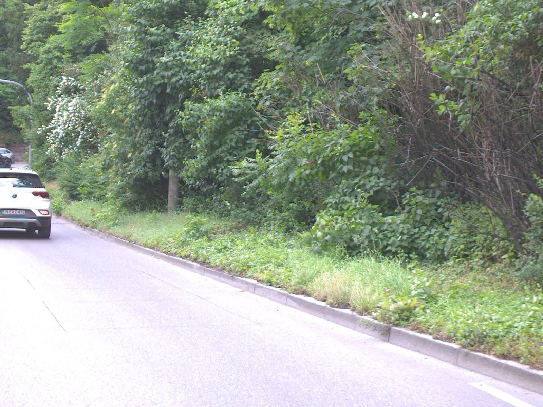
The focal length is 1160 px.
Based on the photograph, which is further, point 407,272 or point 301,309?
point 301,309

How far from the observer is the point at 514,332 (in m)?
9.25

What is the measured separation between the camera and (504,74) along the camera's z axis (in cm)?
1279

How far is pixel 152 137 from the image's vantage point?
88.3 ft

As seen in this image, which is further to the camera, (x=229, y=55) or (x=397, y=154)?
(x=229, y=55)

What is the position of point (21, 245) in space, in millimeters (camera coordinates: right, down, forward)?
(-5101, 841, 23662)

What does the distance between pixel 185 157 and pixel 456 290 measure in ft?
42.9

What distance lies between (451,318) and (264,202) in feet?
36.9

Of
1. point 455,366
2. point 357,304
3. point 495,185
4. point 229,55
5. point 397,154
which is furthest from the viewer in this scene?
point 229,55

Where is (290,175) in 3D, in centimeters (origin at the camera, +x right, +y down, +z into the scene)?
(29, -43, 1778)

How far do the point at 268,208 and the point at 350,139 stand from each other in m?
4.65

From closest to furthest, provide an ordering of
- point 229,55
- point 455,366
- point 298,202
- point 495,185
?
point 455,366
point 495,185
point 298,202
point 229,55

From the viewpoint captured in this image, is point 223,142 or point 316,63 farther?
point 223,142

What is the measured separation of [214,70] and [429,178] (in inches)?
301

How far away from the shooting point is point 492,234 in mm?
14079

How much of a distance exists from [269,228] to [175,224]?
13.0 ft

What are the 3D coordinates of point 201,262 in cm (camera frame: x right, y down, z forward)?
(-113, 94, 1879)

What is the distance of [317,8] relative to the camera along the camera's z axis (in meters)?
18.7

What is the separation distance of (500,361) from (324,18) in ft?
38.9

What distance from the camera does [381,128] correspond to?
16.8 metres

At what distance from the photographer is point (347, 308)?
12.2m

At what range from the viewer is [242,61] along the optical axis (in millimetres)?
21660

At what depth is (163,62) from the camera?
25.4 meters
